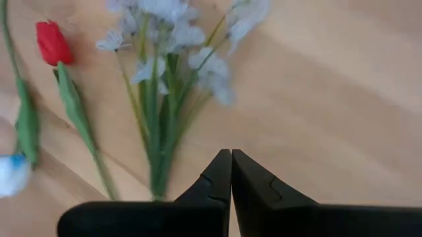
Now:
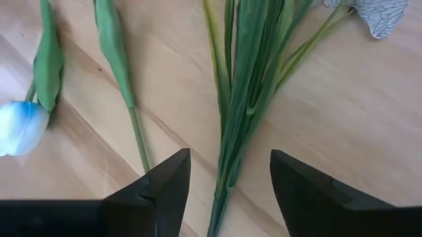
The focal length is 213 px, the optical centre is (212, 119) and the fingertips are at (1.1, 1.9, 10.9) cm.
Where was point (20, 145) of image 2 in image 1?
[13, 188]
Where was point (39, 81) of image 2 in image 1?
[23, 139]
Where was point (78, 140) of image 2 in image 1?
[55, 175]
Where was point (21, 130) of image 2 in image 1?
[13, 178]
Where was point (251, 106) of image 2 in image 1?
[162, 149]
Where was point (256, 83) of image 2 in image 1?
[163, 136]
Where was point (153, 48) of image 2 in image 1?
[105, 112]
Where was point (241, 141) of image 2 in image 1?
[161, 169]
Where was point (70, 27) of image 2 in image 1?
[40, 96]
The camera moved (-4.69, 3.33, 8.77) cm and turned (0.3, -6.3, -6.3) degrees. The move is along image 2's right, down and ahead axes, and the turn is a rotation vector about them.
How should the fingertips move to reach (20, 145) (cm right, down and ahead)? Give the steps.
In image 1: (13, 188)
Lens distortion: small
Corrected for the turn = (13, 188) rotated by (-0.3, 6.3, 6.3) degrees = (47, 164)
Shift in x = 47 − 20 = 27 px
Pixels from centre = 47 − 212 = -165 px
Depth = (focal length × move right − pixels from centre × move ahead) / shift = (213 × (-4.69) − (-165) × 8.77) / 27 = (-998.97 − (-1447.05)) / 27 = 448.08 / 27 = 16.6 cm
Right of the camera ≈ -15.2 cm
Down from the camera ≈ 2.1 cm
Offset = (right, down, depth) − fingertips = (-15.2, 2.1, 16.6) − (1.1, 1.9, 10.9) = (-16.3, 0.2, 5.7) cm
Between the fingers? no
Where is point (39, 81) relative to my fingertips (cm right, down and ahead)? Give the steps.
In image 1: (23, 139)
Lens distortion: small
Corrected for the turn = (23, 139) rotated by (-0.3, 6.3, 6.3) degrees = (60, 120)
Shift in y = 120 − 81 = 39 px
Pixels from centre = 120 − 119 = 1 px
Depth = (focal length × move down − pixels from centre × move ahead) / shift = (213 × 3.33 − 1 × 8.77) / 39 = (709.29 − 8.77) / 39 = 700.52 / 39 = 18.0 cm
Right of the camera ≈ -14.8 cm
Down from the camera ≈ -3.2 cm
Offset = (right, down, depth) − fingertips = (-14.8, -3.2, 18.0) − (1.1, 1.9, 10.9) = (-15.9, -5.1, 7.1) cm
Between the fingers? no
